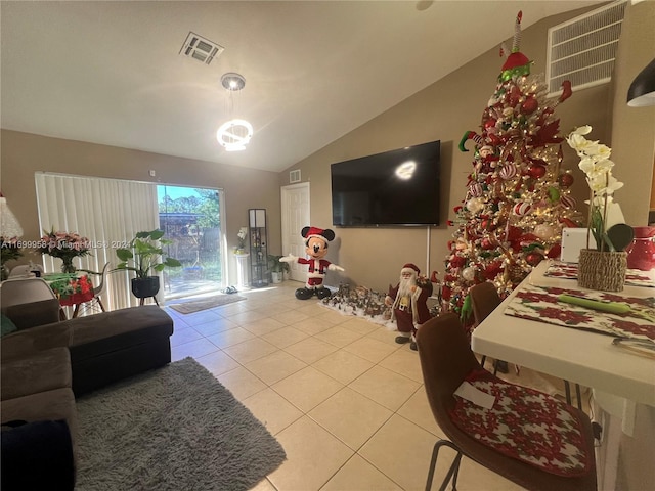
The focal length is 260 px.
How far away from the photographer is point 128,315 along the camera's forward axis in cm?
217

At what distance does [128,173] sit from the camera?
3.56 meters

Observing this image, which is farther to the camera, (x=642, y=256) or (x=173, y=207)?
(x=173, y=207)

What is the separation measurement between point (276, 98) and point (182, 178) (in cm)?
212

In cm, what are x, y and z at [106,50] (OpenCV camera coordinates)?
(-181, -160, 210)

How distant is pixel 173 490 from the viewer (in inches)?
46.5

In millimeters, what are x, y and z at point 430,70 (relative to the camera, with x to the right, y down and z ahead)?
(1151, -1964, 2865)

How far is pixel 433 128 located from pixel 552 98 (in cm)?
110

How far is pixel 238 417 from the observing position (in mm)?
1607

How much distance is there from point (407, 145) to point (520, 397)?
3.09m

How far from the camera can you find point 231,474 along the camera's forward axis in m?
1.26

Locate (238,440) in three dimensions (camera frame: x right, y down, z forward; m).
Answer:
(-0.50, 1.10, 1.45)

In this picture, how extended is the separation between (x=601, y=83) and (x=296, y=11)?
2.60 m

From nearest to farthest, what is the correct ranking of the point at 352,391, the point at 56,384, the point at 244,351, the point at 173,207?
the point at 56,384 < the point at 352,391 < the point at 244,351 < the point at 173,207

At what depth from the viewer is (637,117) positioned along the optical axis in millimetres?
1538

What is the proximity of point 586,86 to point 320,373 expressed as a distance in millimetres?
3350

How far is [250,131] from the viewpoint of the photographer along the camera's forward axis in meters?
2.32

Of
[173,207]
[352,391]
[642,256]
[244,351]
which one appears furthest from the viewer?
[173,207]

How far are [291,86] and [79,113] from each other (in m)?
2.27

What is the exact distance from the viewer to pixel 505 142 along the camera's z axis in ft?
6.61

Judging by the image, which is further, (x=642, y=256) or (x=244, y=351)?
(x=244, y=351)

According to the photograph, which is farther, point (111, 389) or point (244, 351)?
point (244, 351)

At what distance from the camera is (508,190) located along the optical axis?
6.68ft
